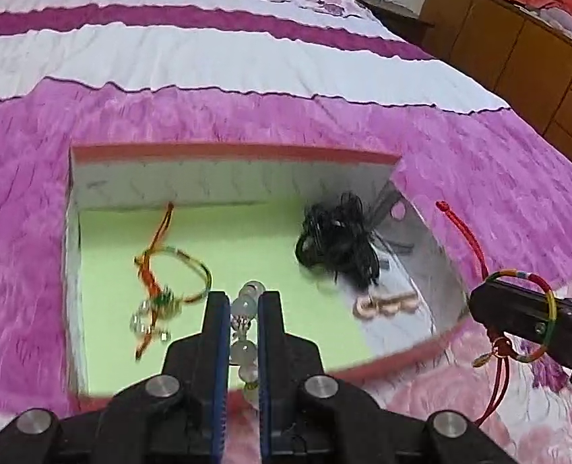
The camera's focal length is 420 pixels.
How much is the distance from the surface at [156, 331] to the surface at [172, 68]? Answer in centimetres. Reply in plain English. About 43.6 cm.
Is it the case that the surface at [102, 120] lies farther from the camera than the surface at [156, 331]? yes
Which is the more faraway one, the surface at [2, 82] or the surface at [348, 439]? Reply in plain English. The surface at [2, 82].
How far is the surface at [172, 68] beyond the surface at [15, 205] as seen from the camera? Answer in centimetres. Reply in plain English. 26.8 cm more distance.
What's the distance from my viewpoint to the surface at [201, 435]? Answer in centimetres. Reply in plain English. Approximately 7.0 cm.
